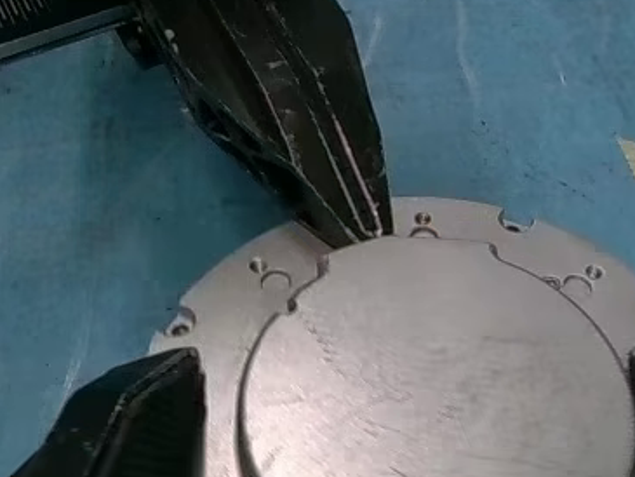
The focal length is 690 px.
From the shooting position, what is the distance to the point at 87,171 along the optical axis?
0.179 meters

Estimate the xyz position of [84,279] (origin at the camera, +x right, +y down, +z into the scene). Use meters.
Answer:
(-0.053, 0.010, 0.157)

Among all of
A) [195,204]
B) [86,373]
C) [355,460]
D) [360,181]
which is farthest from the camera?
[195,204]

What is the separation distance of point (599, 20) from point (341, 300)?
0.162 m

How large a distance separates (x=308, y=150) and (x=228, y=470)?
52mm

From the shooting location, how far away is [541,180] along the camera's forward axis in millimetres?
174

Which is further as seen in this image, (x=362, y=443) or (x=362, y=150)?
(x=362, y=150)

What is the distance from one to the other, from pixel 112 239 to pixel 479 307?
0.099 meters

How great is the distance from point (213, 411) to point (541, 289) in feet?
0.165

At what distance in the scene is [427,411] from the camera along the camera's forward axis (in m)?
0.085

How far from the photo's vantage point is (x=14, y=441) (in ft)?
0.434

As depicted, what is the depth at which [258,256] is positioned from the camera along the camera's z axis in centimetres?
11.3

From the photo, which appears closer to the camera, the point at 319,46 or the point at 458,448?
the point at 458,448

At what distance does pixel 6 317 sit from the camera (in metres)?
0.151

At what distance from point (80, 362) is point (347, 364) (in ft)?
0.248

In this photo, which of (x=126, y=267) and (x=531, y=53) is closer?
(x=126, y=267)

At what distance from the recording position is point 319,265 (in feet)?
0.348

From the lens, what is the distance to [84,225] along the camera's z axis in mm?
168

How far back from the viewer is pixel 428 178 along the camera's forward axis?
175 millimetres

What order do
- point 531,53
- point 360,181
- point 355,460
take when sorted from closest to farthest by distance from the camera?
point 355,460 → point 360,181 → point 531,53

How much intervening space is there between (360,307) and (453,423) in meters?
0.022

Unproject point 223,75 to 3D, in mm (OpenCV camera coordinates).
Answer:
(-16, -27, 119)

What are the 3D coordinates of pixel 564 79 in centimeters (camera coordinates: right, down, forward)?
(7.1, -4.5, 19.8)
